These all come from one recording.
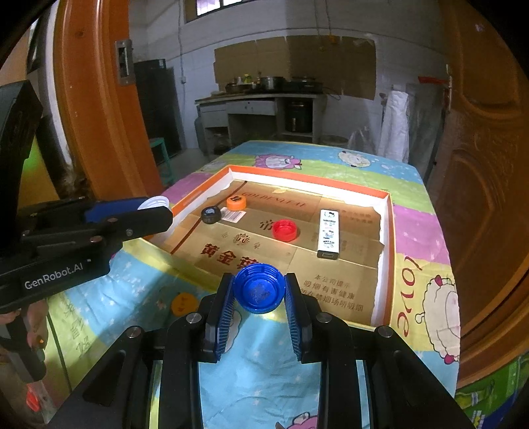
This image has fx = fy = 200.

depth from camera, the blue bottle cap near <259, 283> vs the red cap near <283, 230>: closer
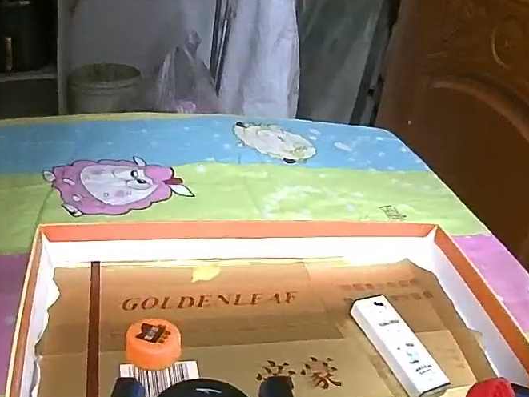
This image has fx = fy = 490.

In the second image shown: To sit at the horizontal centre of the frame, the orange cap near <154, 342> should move right.
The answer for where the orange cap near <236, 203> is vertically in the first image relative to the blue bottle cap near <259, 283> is up.
